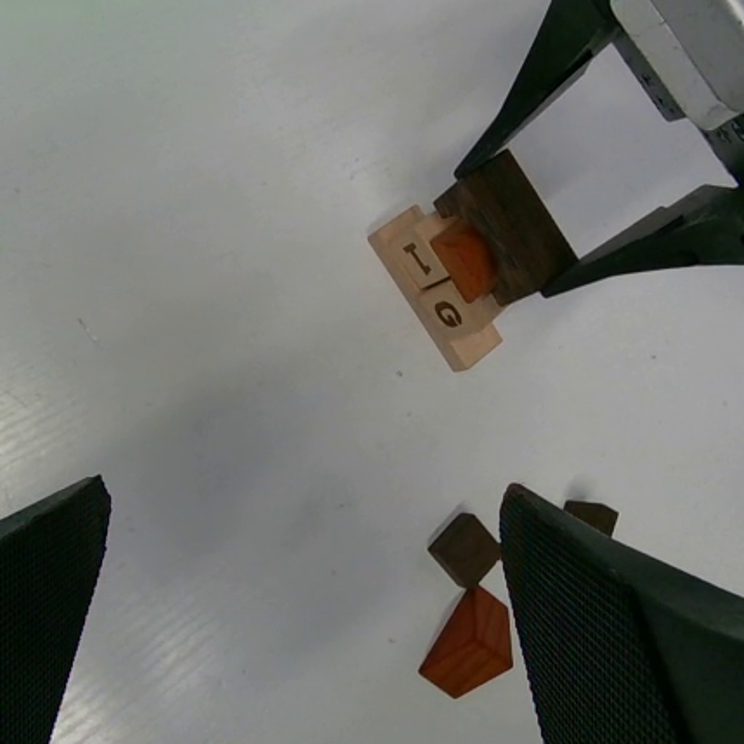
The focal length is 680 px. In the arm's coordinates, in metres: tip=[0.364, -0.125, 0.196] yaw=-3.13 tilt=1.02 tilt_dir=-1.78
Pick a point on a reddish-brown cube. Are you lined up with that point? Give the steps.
Reddish-brown cube: pixel (467, 259)
Going straight down, the gripper lands at: (184, 484)
Error right in the image ≈ 0.118 m
Error up in the image ≈ 0.106 m
Image right, in the arm's axes = (cos(yaw), sin(yaw)) = (cos(-3.13), sin(-3.13)) = (-1.000, -0.012)
Image up, in the arm's axes = (-sin(yaw), cos(yaw)) = (0.012, -1.000)
Move = error right × image right + error up × image up = 0.118 × (-1.000, -0.012) + 0.106 × (0.012, -1.000) = (-0.117, -0.107) m
Target = tip + move = (0.364, -0.125) + (-0.117, -0.107) = (0.247, -0.232) m
Distance to move = √((-0.117)² + (-0.107)²) = 0.159 m
Lined up (within 0.02 m)? 0.159 ≥ 0.02, so no
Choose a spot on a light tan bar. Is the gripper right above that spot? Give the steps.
Light tan bar: pixel (432, 292)
Going straight down, the gripper lands at: (184, 484)
Error right in the image ≈ 0.120 m
Error up in the image ≈ 0.100 m
Image right, in the arm's axes = (cos(yaw), sin(yaw)) = (cos(-3.13), sin(-3.13)) = (-1.000, -0.012)
Image up, in the arm's axes = (-sin(yaw), cos(yaw)) = (0.012, -1.000)
Move = error right × image right + error up × image up = 0.120 × (-1.000, -0.012) + 0.100 × (0.012, -1.000) = (-0.119, -0.101) m
Target = tip + move = (0.364, -0.125) + (-0.119, -0.101) = (0.245, -0.226) m
Distance to move = √((-0.119)² + (-0.101)²) = 0.156 m
Lined up (within 0.02 m)? 0.156 ≥ 0.02, so no
